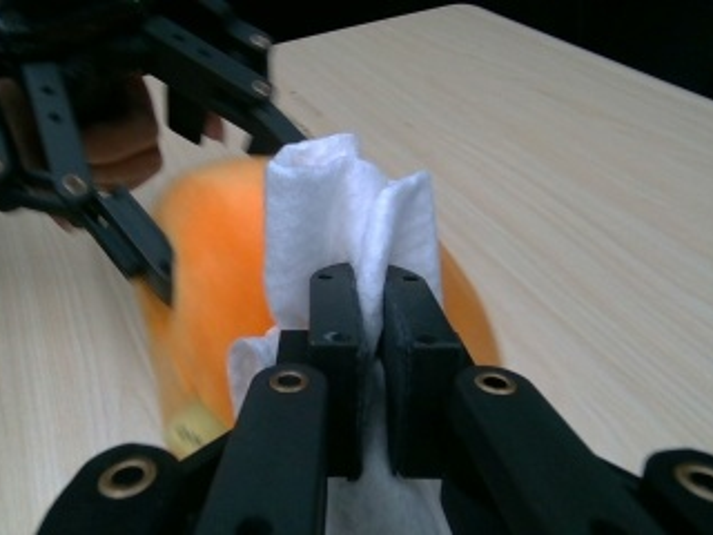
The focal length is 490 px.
nearer of the white wipe at (x=344, y=219) and the point at (x=143, y=195) = white wipe at (x=344, y=219)
the point at (x=564, y=146) z distance from camera (m) = 0.399
depth of the point at (x=47, y=467) (m) = 0.201
the white wipe at (x=344, y=219) → the point at (x=711, y=206) length (m) = 0.344
